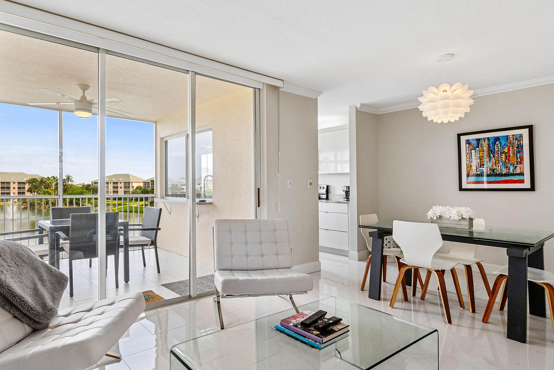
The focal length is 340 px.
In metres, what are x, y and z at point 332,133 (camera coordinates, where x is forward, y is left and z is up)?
(6.45, -1.01, 0.96)

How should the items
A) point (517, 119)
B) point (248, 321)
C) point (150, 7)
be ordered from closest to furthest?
point (150, 7) < point (248, 321) < point (517, 119)

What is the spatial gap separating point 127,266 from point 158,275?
0.36 metres

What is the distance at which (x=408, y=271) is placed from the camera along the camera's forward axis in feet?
13.4

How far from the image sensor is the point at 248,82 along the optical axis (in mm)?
3962

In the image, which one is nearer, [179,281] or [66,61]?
[66,61]

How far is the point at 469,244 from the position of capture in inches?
166

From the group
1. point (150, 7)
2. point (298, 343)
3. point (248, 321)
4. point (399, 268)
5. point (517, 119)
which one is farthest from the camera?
point (517, 119)

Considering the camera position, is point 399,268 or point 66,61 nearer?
point 66,61

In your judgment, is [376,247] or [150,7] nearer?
[150,7]

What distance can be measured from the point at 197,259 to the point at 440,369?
7.49 feet

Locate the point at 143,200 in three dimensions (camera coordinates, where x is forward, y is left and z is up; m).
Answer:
(3.17, 1.28, -0.14)

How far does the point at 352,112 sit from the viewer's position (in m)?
5.44

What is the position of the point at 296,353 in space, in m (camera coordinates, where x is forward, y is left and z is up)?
(1.78, -0.10, -0.86)

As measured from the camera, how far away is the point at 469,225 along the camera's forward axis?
3.55 m

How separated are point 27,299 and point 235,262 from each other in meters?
1.72

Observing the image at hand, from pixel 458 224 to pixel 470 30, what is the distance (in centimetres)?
182

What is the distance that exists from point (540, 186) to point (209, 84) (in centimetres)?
410

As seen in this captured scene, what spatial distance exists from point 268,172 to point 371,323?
2314 millimetres

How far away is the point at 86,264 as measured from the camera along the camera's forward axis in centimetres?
274

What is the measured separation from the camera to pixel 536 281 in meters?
2.82

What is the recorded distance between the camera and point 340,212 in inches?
225

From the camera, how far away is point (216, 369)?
5.20ft
